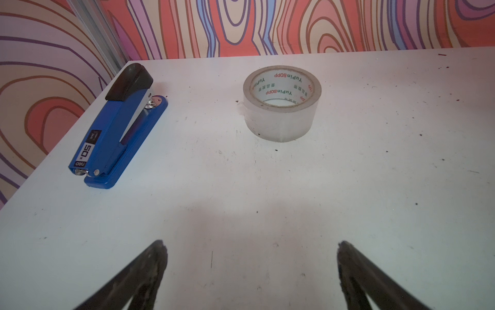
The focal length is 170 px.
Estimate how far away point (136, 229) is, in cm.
16.5
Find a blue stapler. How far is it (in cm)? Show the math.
Pixel: (117, 125)
Opposite edges: (85, 174), (151, 76)
Apparent size = √((151 − 85)² + (174 − 76)²) = 118 px
True size ≈ 13.9 cm
Distance = focal length × true size / apparent size = 170 × 13.9 / 118 = 20.0 cm
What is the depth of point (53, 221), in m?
0.173
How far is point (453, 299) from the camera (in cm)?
12.6
